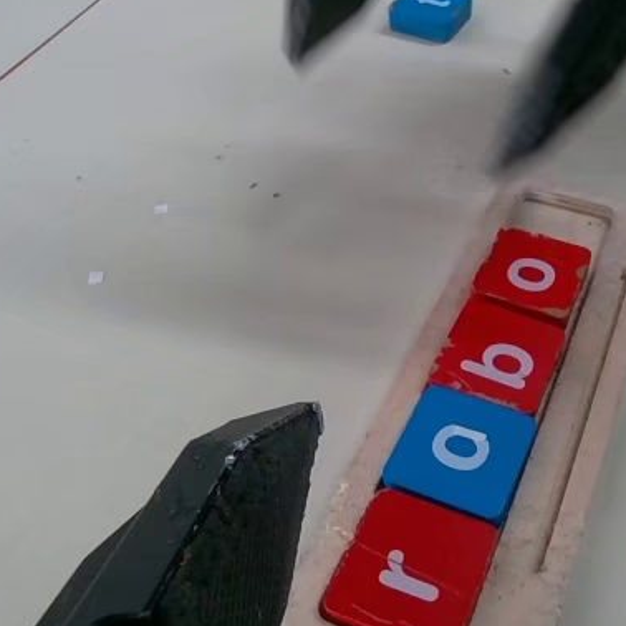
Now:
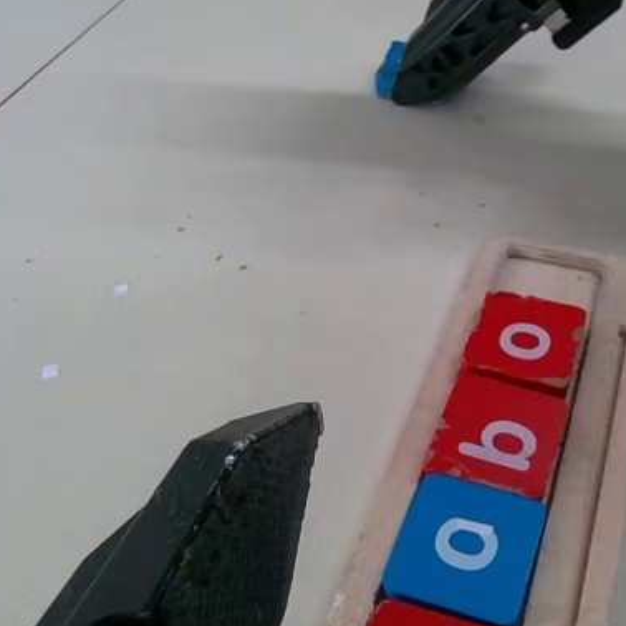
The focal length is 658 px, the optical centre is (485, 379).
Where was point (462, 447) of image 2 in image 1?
[464, 364]
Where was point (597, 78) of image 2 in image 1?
hidden
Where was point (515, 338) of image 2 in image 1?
[522, 272]
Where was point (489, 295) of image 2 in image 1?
[501, 231]
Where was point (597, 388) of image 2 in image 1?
[595, 323]
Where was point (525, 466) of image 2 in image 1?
[521, 384]
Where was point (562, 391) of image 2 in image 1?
[562, 322]
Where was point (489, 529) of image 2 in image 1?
[482, 436]
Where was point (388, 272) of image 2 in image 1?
[409, 207]
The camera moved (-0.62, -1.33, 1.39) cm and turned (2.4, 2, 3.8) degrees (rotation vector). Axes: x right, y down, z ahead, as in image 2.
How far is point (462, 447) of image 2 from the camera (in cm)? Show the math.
In image 1: (464, 364)
Lens distortion: small
With the camera's turn undone = (464, 364) rotated by (-2.4, -2, -3.8) degrees = (441, 394)
Shift in y = 394 - 447 = -53 px
Pixels from centre = 394 - 379 = 15 px
Depth = (focal length · move down - pixels from centre · move ahead) / shift = (658 · (-1.33) - 15 · 1.39) / (-53) = (-875.14 - 20.85) / (-53) = -895.99 / (-53) = 16.9 cm
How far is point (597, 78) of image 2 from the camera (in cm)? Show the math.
In image 1: hidden, so can't triangulate
Depth ≈ 31.1 cm
